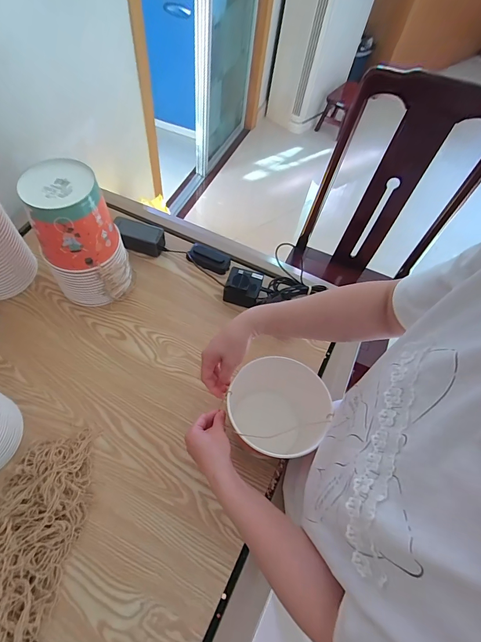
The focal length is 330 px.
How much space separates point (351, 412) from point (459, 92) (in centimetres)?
96.3

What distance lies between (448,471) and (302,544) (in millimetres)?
222

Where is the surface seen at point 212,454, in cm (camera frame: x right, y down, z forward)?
(-4.4, 19.1, 43.8)

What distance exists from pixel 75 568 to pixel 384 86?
4.262 ft

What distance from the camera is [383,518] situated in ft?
0.854

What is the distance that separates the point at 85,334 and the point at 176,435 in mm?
303

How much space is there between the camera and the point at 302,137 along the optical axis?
2581 millimetres

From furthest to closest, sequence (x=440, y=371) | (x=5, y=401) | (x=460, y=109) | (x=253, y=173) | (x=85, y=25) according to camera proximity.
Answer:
(x=253, y=173) → (x=85, y=25) → (x=460, y=109) → (x=5, y=401) → (x=440, y=371)

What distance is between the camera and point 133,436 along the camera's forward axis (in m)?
0.575

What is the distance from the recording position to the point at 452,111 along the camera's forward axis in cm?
99.0

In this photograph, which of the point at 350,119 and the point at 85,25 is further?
the point at 85,25

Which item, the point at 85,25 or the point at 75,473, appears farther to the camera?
the point at 85,25

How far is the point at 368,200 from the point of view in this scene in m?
1.208

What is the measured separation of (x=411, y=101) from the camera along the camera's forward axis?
0.992 m

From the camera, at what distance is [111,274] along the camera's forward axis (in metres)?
0.657

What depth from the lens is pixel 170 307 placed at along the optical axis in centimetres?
74.2

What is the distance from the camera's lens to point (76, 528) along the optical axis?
475 mm

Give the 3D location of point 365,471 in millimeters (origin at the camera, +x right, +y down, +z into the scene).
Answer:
(114, 145, 309)

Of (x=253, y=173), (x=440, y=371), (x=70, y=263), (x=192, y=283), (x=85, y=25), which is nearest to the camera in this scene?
(x=440, y=371)

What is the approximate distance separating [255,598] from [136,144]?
174.7 cm

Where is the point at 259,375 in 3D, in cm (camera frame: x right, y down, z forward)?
(2.9, 11.3, 63.5)

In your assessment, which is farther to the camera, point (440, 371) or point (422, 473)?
point (440, 371)

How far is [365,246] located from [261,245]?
1127mm
